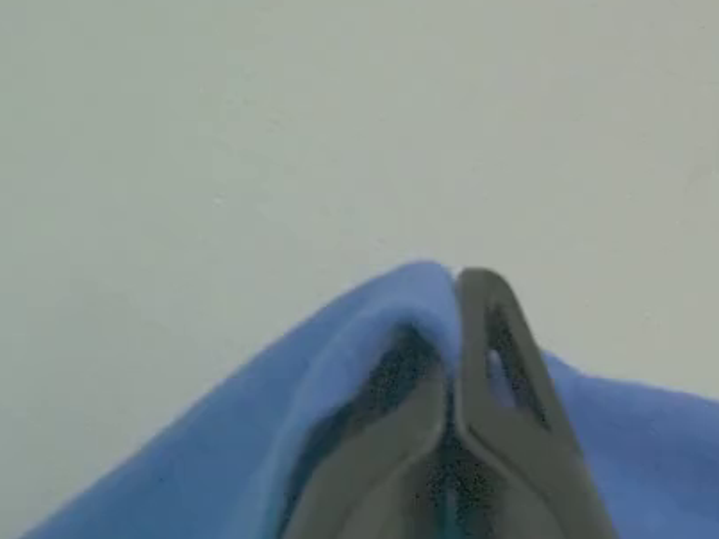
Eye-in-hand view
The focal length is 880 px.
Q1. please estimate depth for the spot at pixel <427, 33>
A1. About 20.9 cm.

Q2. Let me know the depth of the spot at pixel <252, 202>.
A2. It's roughly 21.6 cm from the lens.

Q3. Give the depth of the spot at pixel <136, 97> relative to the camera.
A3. Looks like 20.7 cm.

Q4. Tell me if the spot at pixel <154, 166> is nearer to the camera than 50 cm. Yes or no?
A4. yes

